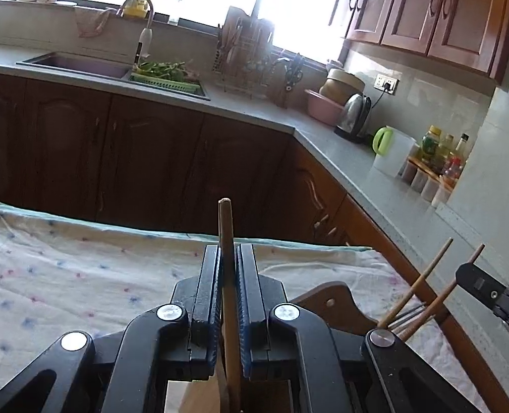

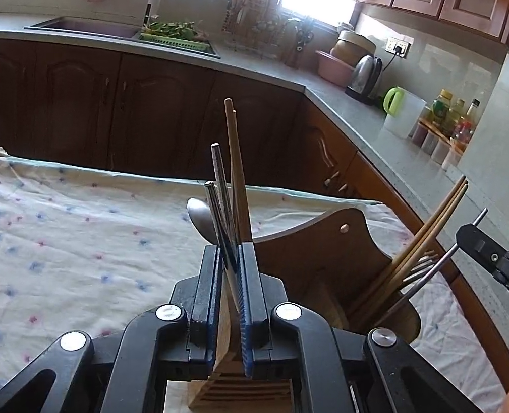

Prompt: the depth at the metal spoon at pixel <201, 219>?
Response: 16.1 cm

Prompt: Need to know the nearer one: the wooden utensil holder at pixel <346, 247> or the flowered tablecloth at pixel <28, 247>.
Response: the wooden utensil holder

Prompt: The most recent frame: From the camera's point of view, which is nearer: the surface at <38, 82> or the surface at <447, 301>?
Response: the surface at <447, 301>

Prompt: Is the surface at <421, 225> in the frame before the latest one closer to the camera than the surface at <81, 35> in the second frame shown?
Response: yes

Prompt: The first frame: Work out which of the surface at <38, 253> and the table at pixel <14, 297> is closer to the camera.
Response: the table at pixel <14, 297>

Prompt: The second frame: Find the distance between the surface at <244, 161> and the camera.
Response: 131.1 cm

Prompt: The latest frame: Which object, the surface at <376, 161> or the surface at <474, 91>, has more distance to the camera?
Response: the surface at <474, 91>

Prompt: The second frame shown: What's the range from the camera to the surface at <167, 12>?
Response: 127.5 cm

